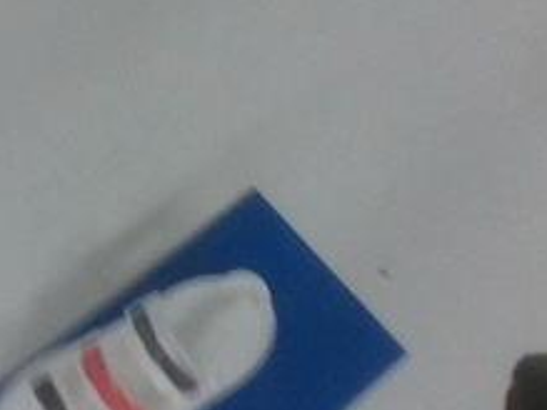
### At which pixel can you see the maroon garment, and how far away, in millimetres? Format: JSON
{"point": null, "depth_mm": null}

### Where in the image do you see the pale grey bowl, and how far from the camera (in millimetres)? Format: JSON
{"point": null, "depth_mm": null}

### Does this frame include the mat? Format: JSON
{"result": true}

